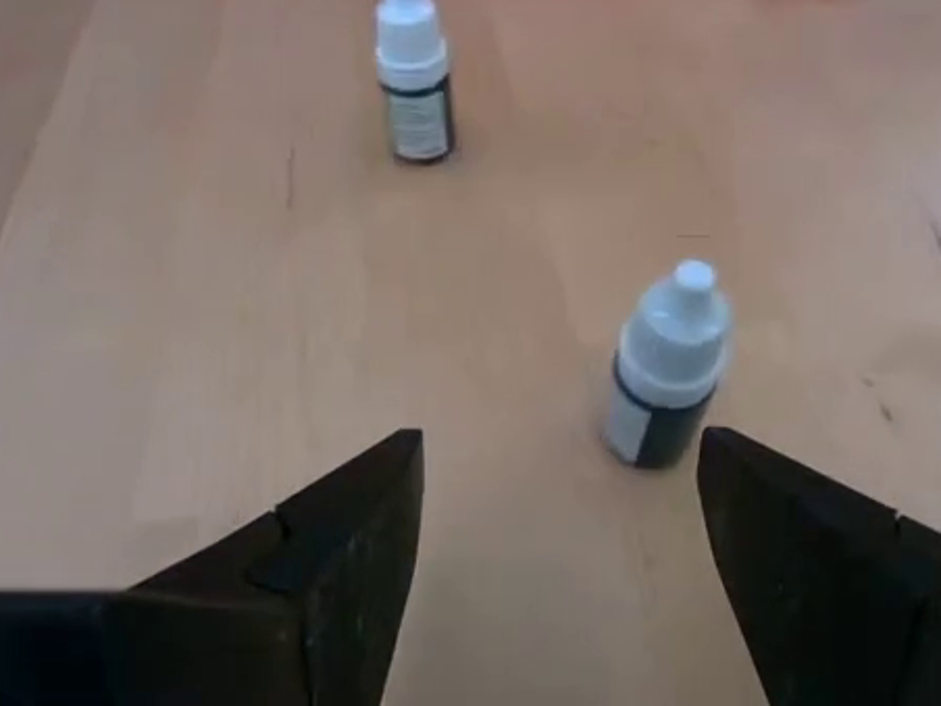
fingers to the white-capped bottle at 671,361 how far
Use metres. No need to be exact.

0.02 metres.

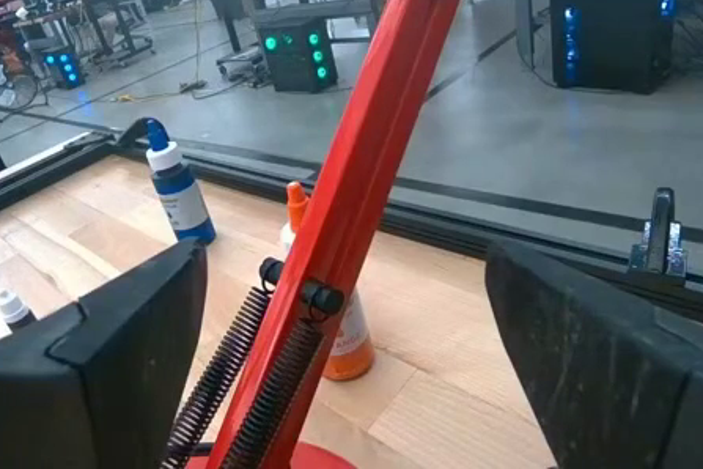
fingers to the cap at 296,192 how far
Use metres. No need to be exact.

0.14 metres.

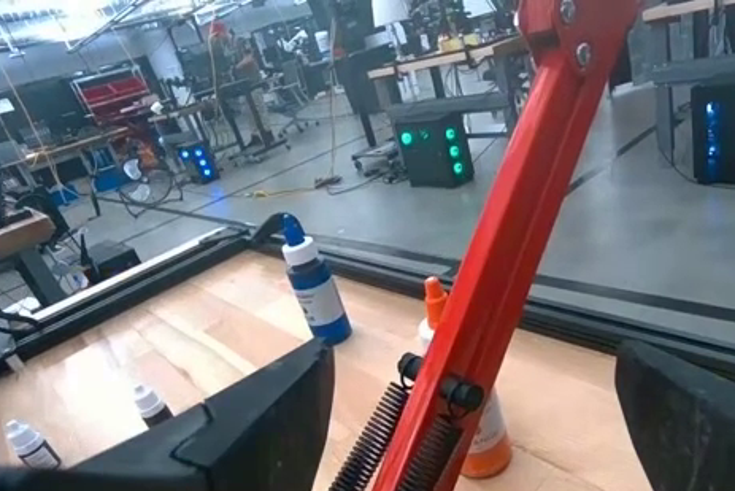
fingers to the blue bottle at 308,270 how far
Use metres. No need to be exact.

0.34 metres.

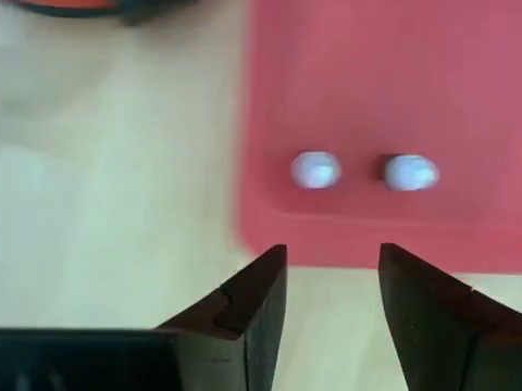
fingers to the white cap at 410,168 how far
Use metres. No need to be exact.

0.08 metres.

